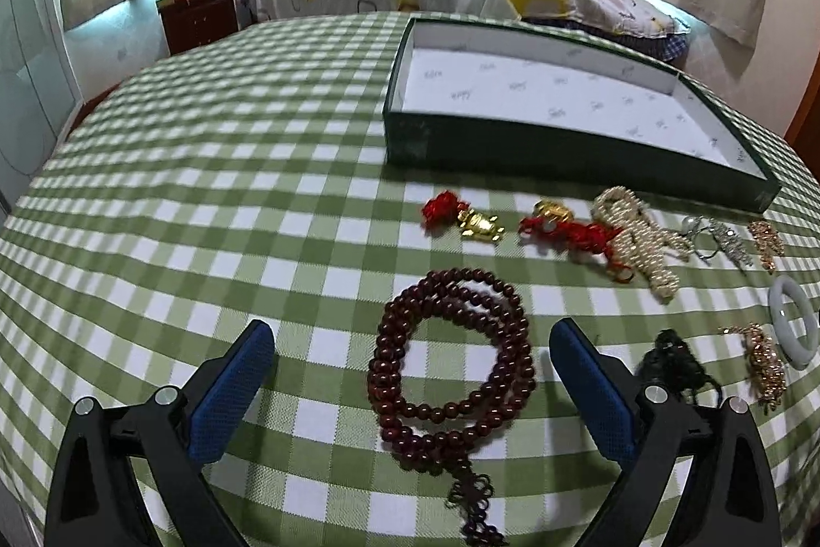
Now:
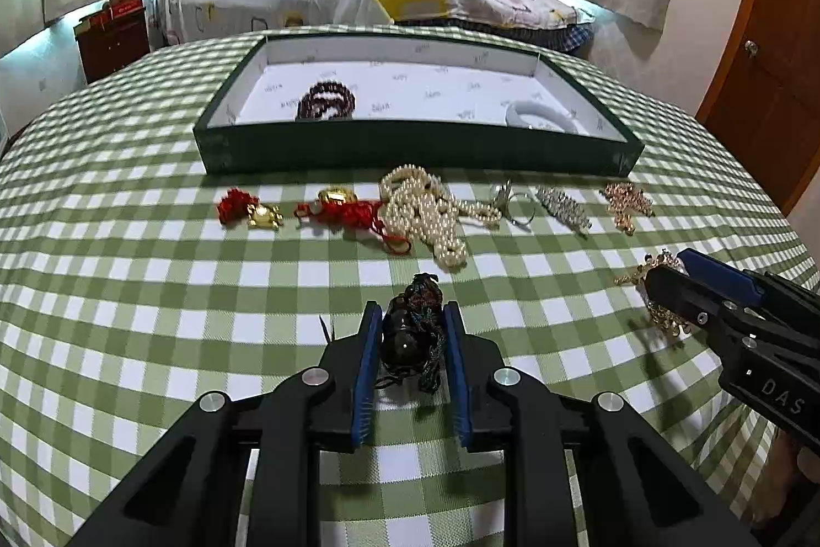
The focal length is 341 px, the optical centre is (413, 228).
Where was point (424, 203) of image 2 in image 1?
[639, 230]
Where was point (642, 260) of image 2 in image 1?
[779, 300]
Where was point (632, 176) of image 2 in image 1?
[765, 214]
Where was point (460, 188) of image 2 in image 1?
[653, 214]
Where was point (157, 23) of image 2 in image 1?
[245, 1]
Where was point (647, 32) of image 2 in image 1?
[740, 49]
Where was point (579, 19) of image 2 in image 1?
[676, 29]
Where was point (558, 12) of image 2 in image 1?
[658, 21]
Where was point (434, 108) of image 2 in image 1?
[606, 121]
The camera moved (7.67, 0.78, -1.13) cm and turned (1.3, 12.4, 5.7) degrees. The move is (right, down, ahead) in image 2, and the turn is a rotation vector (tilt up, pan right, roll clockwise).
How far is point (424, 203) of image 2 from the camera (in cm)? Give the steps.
Match in image 1: (639, 230)
Lens distortion: too large to triangulate
Estimated depth ≈ 18.2 cm
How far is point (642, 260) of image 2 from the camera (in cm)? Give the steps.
Match in image 1: (779, 300)
Lens distortion: too large to triangulate
Estimated depth ≈ 18.7 cm
